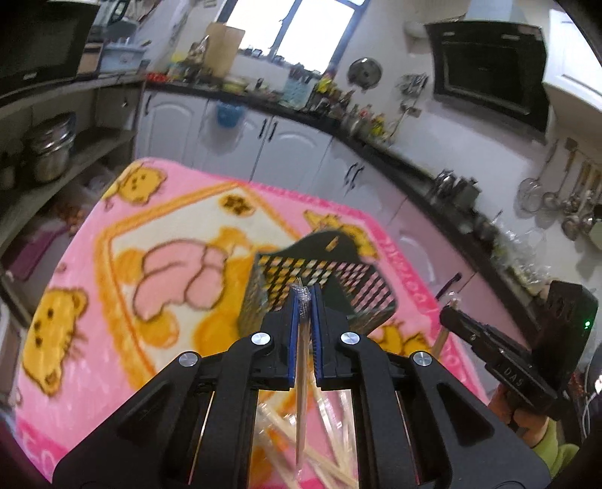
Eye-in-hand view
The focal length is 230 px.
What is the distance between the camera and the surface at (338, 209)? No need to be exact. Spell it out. seven hundred forty-two millimetres
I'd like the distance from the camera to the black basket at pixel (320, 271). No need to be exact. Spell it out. two hundred eighty-nine millimetres
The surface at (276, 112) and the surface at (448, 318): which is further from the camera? the surface at (276, 112)
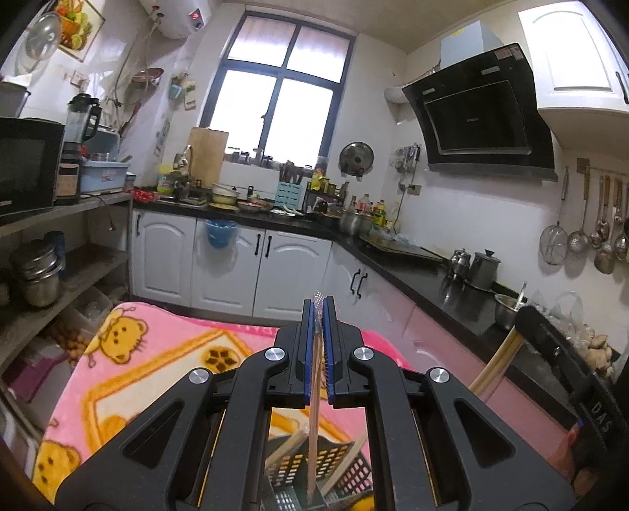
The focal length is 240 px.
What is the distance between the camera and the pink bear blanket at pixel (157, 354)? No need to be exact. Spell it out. four hundred seven millimetres
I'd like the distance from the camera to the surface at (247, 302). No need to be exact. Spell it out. one thousand four hundred seventy-three millimetres
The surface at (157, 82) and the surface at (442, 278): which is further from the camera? the surface at (157, 82)
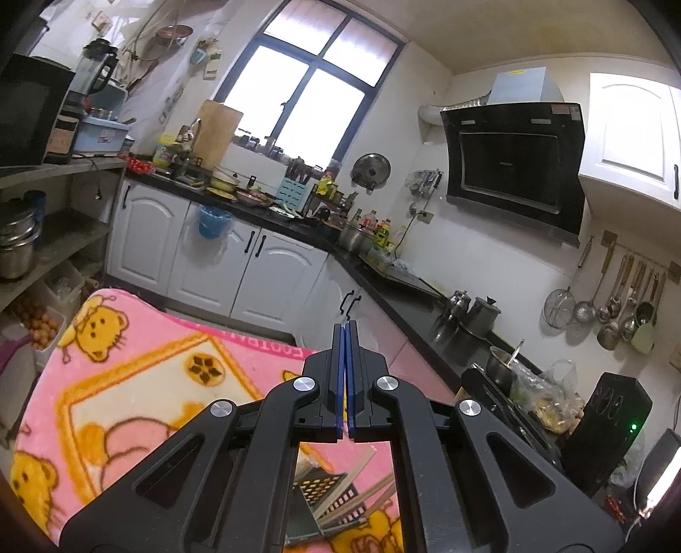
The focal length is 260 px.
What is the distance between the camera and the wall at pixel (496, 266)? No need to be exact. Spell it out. one thousand one hundred forty-one millimetres
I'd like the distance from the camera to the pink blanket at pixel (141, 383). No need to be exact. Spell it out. three hundred thirty millimetres
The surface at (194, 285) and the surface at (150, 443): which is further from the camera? the surface at (194, 285)
